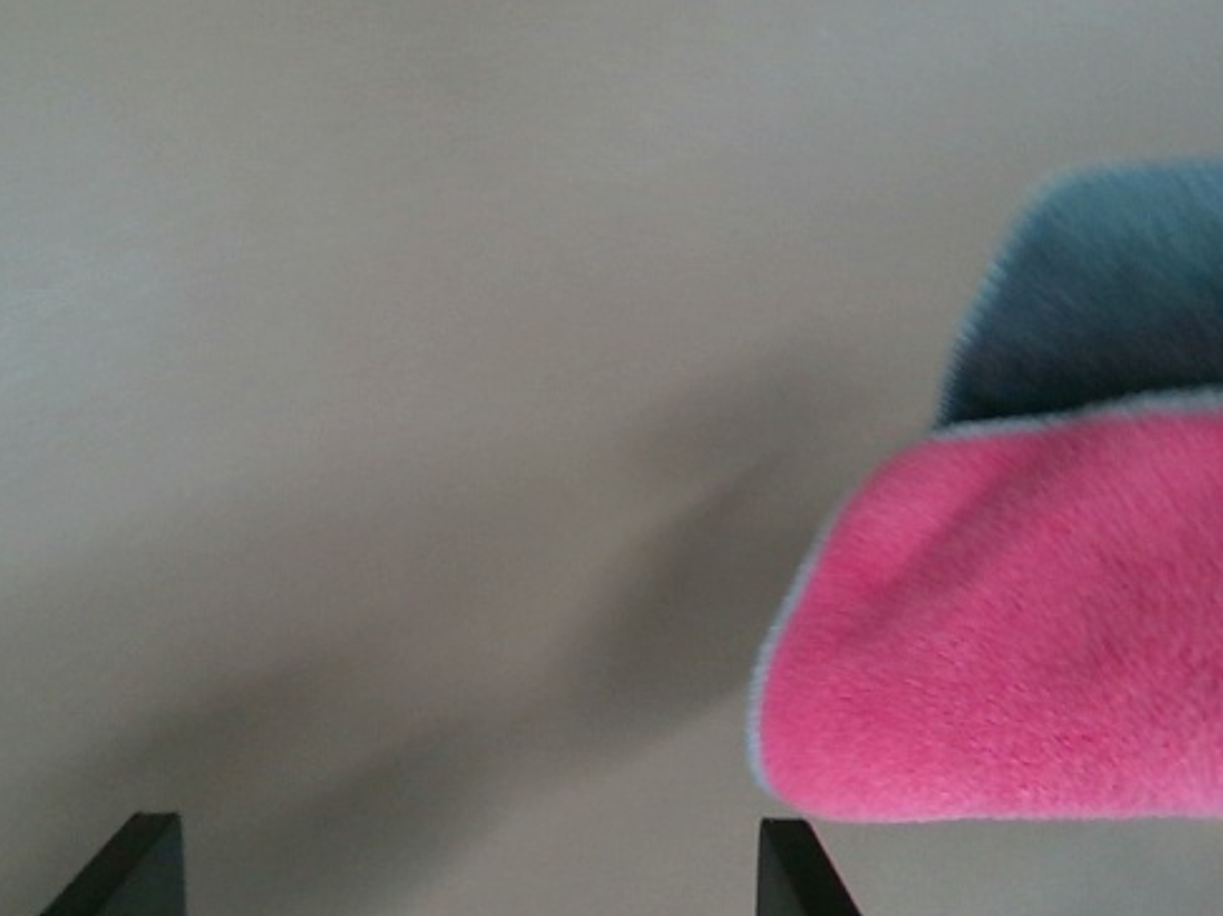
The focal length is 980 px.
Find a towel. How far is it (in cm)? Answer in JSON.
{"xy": [1083, 612], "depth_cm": 21.5}
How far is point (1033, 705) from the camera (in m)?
0.219
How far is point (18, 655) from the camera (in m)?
0.303
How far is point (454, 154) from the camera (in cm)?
36.7
